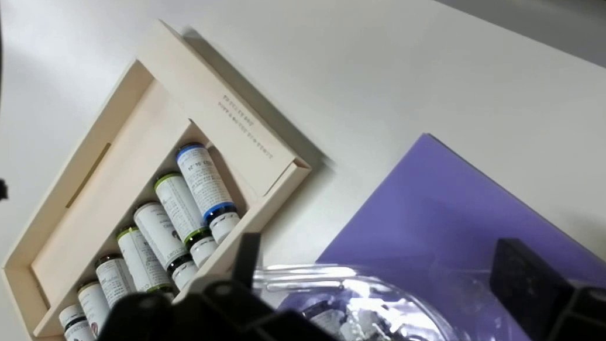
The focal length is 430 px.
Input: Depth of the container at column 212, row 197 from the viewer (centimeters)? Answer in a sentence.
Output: The container at column 212, row 197 appears at a camera distance of 29.8 centimeters.
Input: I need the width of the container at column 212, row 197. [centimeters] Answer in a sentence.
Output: From the image, the width of the container at column 212, row 197 is estimated at 2.3 centimeters.
